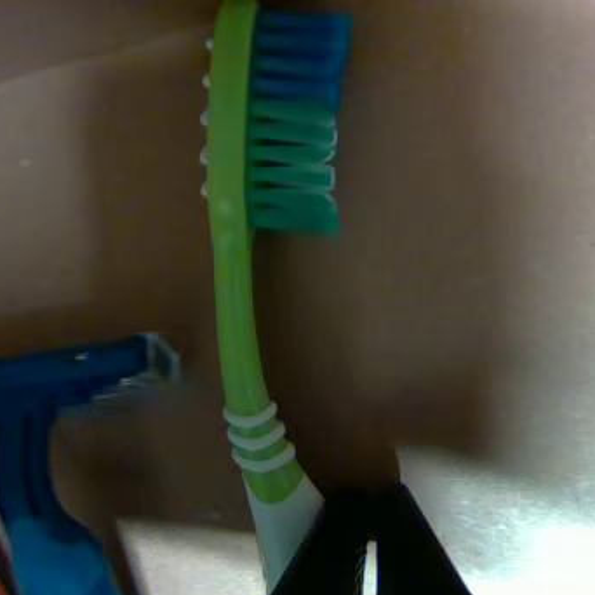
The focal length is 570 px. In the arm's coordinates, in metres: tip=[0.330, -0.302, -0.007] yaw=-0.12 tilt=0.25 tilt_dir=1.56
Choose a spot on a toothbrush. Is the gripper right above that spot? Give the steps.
Toothbrush: pixel (277, 51)
Going straight down, the gripper lands at: (352, 509)
Gap right in the picture ≈ -0.011 m
Gap up in the picture ≈ 0.071 m
Picture right, in the arm's axes = (cos(yaw), sin(yaw)) = (cos(-0.12), sin(-0.12)) = (0.993, -0.120)
Picture up, in the arm's axes = (-sin(yaw), cos(yaw)) = (0.120, 0.993)
Move = gap right · picture right + gap up · picture up = -0.011 · (0.993, -0.120) + 0.071 · (0.120, 0.993) = (-0.002, 0.072) m
Goal = tip + move = (0.330, -0.302) + (-0.002, 0.072) = (0.328, -0.230) m
Length of the move = √((-0.002)² + 0.072²) = 0.072 m
Lined up (within 0.02 m)? 0.072 ≥ 0.02, so no
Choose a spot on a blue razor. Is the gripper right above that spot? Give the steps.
Blue razor: pixel (14, 390)
Going straight down, the gripper lands at: (352, 509)
Gap right in the picture ≈ -0.049 m
Gap up in the picture ≈ 0.023 m
Picture right, in the arm's axes = (cos(yaw), sin(yaw)) = (cos(-0.12), sin(-0.12)) = (0.993, -0.120)
Picture up, in the arm's axes = (-sin(yaw), cos(yaw)) = (0.120, 0.993)
Move = gap right · picture right + gap up · picture up = -0.049 · (0.993, -0.120) + 0.023 · (0.120, 0.993) = (-0.046, 0.029) m
Goal = tip + move = (0.330, -0.302) + (-0.046, 0.029) = (0.284, -0.273) m
Length of the move = √((-0.046)² + 0.029²) = 0.054 m
Lined up (within 0.02 m)? 0.054 ≥ 0.02, so no
